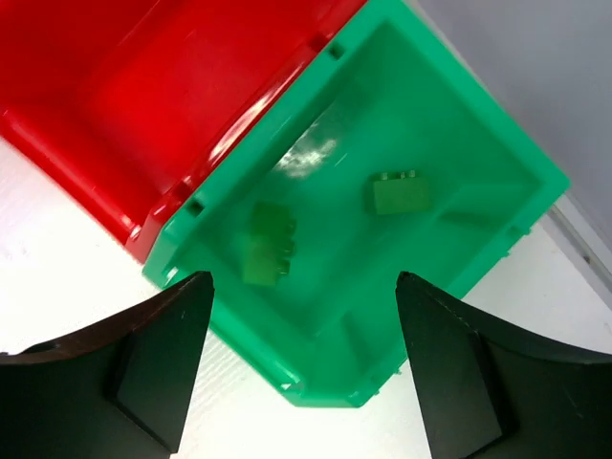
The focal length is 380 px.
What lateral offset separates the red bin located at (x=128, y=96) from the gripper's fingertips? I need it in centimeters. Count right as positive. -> -10.9
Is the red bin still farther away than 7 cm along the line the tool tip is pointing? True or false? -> True
